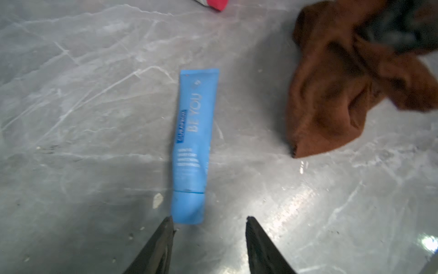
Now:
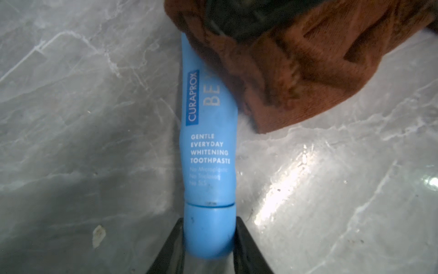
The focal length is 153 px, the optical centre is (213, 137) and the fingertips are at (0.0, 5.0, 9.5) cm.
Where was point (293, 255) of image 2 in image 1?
[291, 235]
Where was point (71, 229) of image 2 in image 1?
[140, 192]
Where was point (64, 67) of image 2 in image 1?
[151, 87]
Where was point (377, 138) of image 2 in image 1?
[350, 164]
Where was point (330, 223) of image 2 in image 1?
[317, 216]
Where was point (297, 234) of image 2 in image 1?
[294, 220]
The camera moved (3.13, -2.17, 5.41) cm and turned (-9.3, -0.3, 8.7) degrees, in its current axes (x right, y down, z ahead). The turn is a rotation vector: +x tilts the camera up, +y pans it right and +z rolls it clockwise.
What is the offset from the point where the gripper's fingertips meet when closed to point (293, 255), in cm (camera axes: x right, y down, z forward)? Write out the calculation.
Match in image 1: (291, 235)
Lens distortion: small
Without the rotation = (291, 235) rotated by (9.3, 0.3, -8.7) degrees = (297, 192)
Parallax in y = 192 - 255 = -63 px
Pixels from centre = 192 - 137 = 55 px
Depth = (focal length * move down - pixels from centre * move ahead) / parallax = (153 * (-2.17) - 55 * 5.41) / (-63) = (-332.01 - 297.55) / (-63) = -629.56 / (-63) = 10.0 cm
Right of the camera ~ 5.3 cm
Down from the camera ~ 7.2 cm
From the fingertips = (right, down, depth) - fingertips = (5.3, 7.2, 10.0) - (0.0, 5.0, 9.5) = (5.3, 2.2, 0.5) cm
Between the fingers? no
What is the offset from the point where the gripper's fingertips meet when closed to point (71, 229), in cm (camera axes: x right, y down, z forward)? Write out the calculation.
Match in image 1: (140, 192)
Lens distortion: small
Without the rotation = (140, 192) rotated by (9.3, 0.3, -8.7) degrees = (151, 175)
Parallax in x = 151 - 71 = 80 px
Pixels from centre = 151 - 213 = -62 px
Depth = (focal length * move right - pixels from centre * move ahead) / parallax = (153 * 3.13 - (-62) * 5.41) / 80 = (478.89 - (-335.42)) / 80 = 814.31 / 80 = 10.2 cm
Right of the camera ~ -9.5 cm
Down from the camera ~ 5.7 cm
From the fingertips = (right, down, depth) - fingertips = (-9.5, 5.7, 10.2) - (0.0, 5.0, 9.5) = (-9.5, 0.7, 0.7) cm
Between the fingers? no
